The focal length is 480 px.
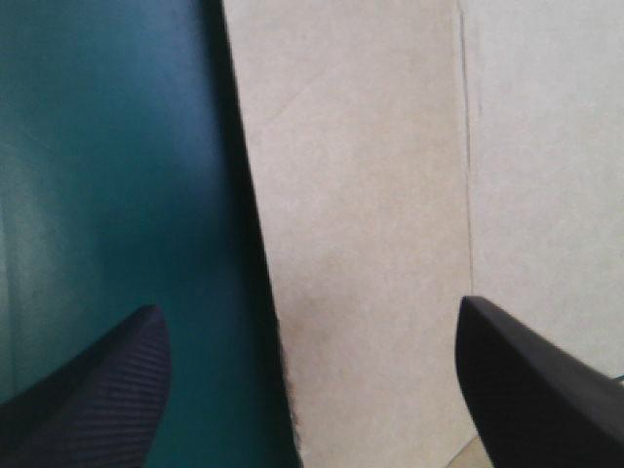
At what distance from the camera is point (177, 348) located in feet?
0.598

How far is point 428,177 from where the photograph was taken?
205 millimetres

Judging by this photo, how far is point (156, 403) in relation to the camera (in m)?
0.110

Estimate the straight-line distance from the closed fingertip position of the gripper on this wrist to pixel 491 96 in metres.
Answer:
0.142

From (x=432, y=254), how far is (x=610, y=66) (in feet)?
0.393

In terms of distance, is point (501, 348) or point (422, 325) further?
point (422, 325)

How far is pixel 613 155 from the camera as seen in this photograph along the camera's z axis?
231 millimetres

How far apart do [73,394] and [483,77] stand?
190 millimetres

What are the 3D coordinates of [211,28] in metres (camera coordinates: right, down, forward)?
(-0.034, -0.063, 0.168)

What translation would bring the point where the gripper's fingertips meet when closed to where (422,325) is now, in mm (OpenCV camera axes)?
(49, 19, 94)

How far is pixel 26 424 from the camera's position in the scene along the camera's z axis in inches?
2.75

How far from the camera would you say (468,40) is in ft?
0.659

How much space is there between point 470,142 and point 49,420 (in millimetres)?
185

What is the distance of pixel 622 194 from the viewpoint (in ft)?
0.773

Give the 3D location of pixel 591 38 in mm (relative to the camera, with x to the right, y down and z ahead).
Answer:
(126, -76, 217)

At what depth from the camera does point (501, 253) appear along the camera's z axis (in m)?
0.222

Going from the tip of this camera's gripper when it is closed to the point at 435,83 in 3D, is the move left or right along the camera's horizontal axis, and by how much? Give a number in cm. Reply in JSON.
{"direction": "right", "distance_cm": 5.1}

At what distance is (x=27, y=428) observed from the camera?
6.9 centimetres

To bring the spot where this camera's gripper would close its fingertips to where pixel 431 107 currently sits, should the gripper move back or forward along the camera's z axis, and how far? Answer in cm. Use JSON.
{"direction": "forward", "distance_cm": 8.0}

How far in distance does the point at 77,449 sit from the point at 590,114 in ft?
0.774

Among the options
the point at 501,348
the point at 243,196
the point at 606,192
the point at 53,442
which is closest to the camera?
the point at 53,442

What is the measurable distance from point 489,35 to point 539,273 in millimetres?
111

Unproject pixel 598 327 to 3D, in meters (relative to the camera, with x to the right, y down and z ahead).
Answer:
(0.145, 0.059, 0.244)

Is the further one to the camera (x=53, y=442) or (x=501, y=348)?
(x=501, y=348)

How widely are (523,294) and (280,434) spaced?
12.7cm

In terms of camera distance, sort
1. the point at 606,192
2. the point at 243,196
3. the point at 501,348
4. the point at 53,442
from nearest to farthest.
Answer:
1. the point at 53,442
2. the point at 501,348
3. the point at 243,196
4. the point at 606,192
